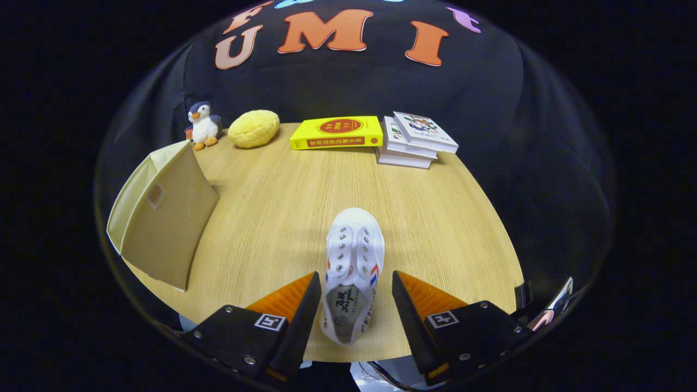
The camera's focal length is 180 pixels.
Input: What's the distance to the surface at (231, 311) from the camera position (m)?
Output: Around 0.062m.
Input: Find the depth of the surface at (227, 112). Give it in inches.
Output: Depth: 25.6in.
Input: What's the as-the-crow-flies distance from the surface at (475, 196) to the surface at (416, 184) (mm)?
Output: They're about 174mm apart.
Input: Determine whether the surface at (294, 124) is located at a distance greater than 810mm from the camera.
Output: No
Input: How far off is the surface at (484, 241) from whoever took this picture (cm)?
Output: Depth: 29.7cm.
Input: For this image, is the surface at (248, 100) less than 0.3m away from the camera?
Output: No
